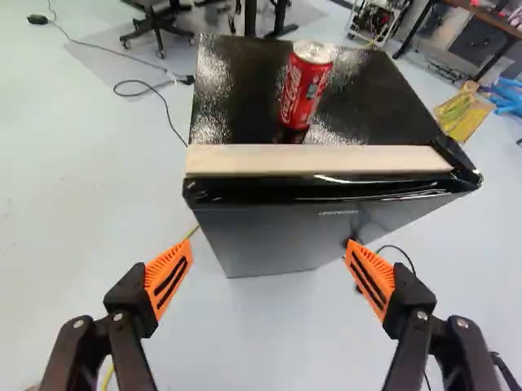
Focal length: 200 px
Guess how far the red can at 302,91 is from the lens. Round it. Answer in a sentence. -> From the viewpoint of this photo, the red can at 302,91 is 28cm away.
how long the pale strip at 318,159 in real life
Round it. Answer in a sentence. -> The length of the pale strip at 318,159 is about 43cm.
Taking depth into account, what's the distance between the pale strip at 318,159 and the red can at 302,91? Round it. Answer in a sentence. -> The segment joining the pale strip at 318,159 and the red can at 302,91 has a length of 10cm.
